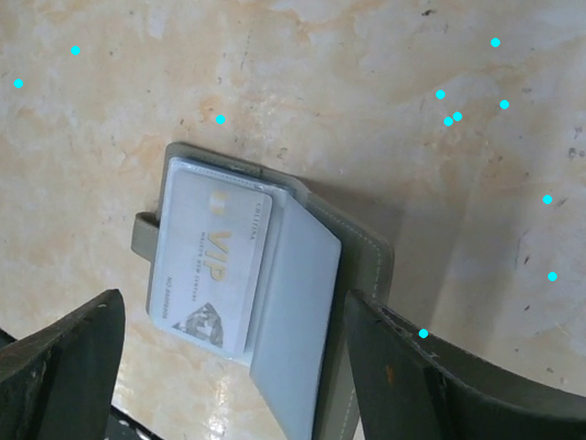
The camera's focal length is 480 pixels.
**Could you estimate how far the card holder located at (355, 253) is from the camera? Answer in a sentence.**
I'd estimate 160 mm.

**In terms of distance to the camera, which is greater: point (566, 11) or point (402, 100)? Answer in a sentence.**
The farther one is point (402, 100).

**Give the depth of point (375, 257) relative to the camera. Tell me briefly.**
Close to 154 mm.

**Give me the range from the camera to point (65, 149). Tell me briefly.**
About 295 mm.

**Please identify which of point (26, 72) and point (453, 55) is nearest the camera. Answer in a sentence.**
The nearer one is point (453, 55).

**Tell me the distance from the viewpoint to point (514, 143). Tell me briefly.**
Somewhere near 182 mm.

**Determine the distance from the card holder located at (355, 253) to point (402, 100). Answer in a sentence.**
I'd say 74 mm.

